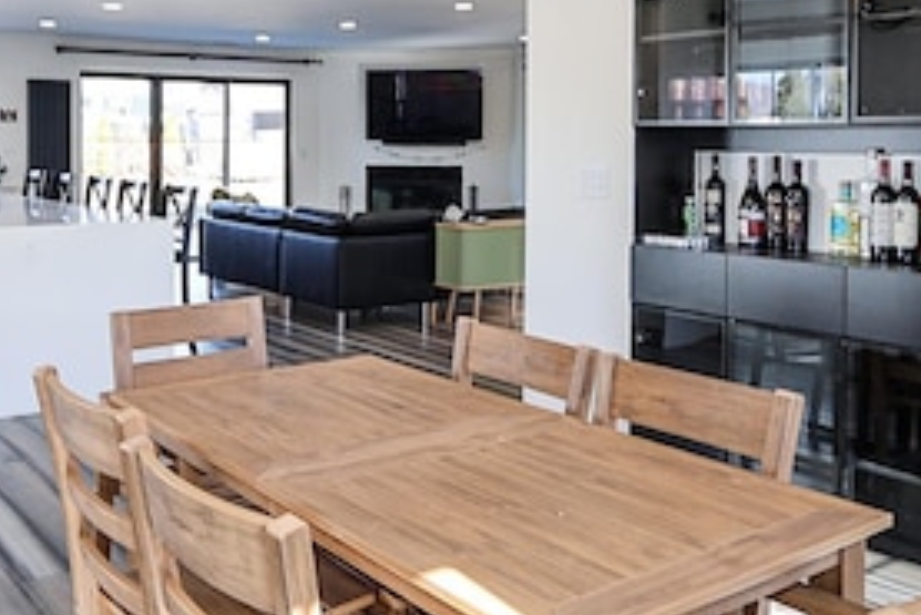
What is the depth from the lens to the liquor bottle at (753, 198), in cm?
383.6
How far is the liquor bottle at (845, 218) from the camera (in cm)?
356.6
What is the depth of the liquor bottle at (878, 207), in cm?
338.6
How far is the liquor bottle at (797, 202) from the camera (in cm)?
371.7
